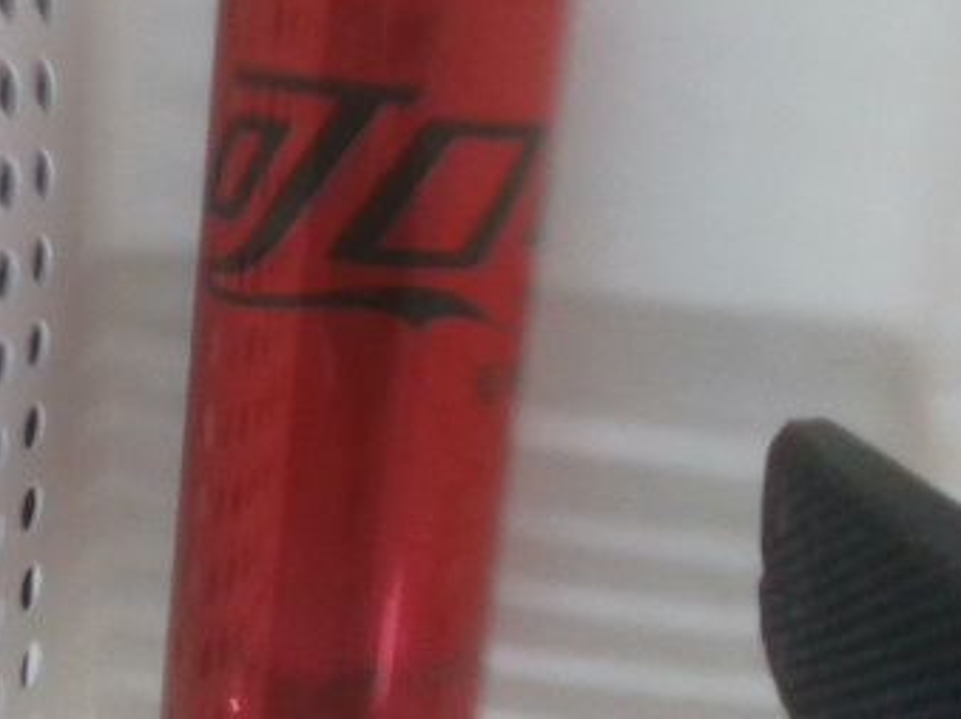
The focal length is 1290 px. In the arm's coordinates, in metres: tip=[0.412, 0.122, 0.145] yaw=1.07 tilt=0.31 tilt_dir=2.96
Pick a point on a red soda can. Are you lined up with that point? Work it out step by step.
Red soda can: at (379, 277)
Where the gripper would land: (420, 381)
Offset right in the picture ≈ -0.004 m
Offset up in the picture ≈ 0.016 m
Picture right, in the arm's axes = (cos(yaw), sin(yaw)) = (cos(1.07), sin(1.07)) = (0.480, 0.877)
Picture up, in the arm's axes = (-sin(yaw), cos(yaw)) = (-0.877, 0.480)
Move = offset right × picture right + offset up × picture up = -0.004 × (0.480, 0.877) + 0.016 × (-0.877, 0.480) = (-0.016, 0.004) m
New position = tip + move = (0.412, 0.122) + (-0.016, 0.004) = (0.396, 0.126) m
Length of the move = √((-0.016)² + 0.004²) = 0.016 m
Lined up (within 0.02 m)? 0.016 < 0.02, so yes
